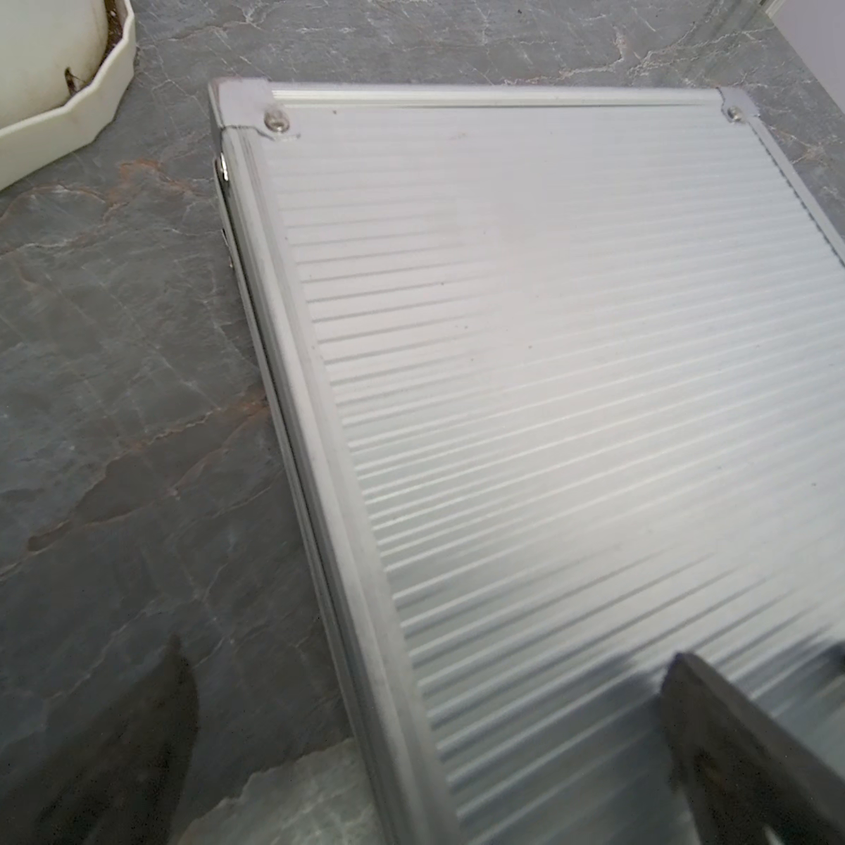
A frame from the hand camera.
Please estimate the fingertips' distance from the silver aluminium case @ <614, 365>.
8.6 centimetres
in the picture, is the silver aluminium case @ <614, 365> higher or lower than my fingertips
higher
